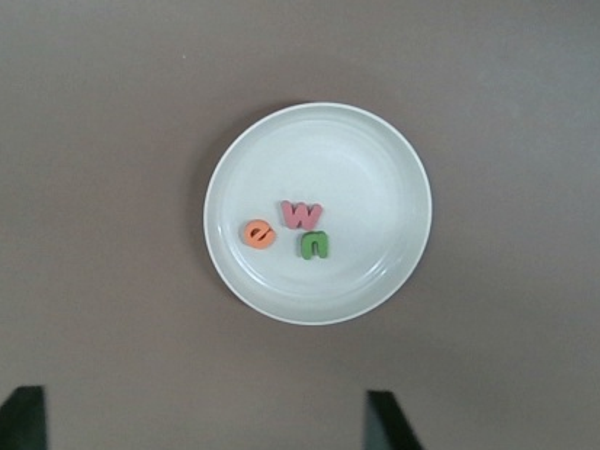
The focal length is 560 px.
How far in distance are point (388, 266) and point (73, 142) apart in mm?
300

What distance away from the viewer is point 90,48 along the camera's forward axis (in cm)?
44.8

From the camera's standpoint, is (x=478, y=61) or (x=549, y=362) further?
(x=549, y=362)

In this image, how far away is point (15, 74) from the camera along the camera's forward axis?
445mm

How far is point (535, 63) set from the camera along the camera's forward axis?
50.3 cm

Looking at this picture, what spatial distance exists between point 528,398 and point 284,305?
0.272 metres

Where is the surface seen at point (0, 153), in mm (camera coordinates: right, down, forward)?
(-258, -62, 460)

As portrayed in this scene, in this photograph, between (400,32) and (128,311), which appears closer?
(400,32)

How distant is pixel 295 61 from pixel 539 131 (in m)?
0.229

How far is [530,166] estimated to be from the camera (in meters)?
0.527

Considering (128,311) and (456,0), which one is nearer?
(456,0)

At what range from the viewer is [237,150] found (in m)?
0.466

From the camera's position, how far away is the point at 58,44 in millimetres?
443

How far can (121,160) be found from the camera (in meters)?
0.476

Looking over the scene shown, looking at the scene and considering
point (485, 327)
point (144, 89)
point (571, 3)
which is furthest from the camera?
point (485, 327)

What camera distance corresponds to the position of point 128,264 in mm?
502

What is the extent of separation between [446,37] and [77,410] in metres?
0.484

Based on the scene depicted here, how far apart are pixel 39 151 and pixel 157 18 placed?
0.502 ft

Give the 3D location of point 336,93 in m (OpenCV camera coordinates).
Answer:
(0.031, -0.114, 0.486)

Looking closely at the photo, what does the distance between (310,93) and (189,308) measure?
0.224m

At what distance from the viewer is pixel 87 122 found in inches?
18.25

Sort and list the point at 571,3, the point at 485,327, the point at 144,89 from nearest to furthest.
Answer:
the point at 144,89, the point at 571,3, the point at 485,327

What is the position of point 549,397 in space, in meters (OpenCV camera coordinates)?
(0.249, 0.172, 0.594)
